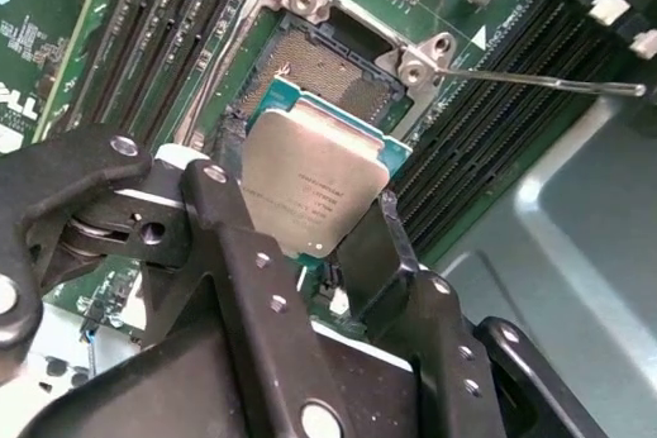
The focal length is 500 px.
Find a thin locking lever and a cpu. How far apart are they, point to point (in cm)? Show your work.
Thin locking lever: at (544, 81), depth ≈ 13.3 cm
Cpu: at (314, 182), depth ≈ 14.4 cm
Offset in the image plane ≈ 6.6 cm
Depth offset = 14.4 - 13.3 = 1.1 cm
Straight-line distance = √(offset in the image plane² + depth offset²) = √(6.6² + 1.1²) = 6.7 cm
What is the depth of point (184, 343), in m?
0.073
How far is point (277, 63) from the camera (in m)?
0.175
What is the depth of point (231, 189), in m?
0.108
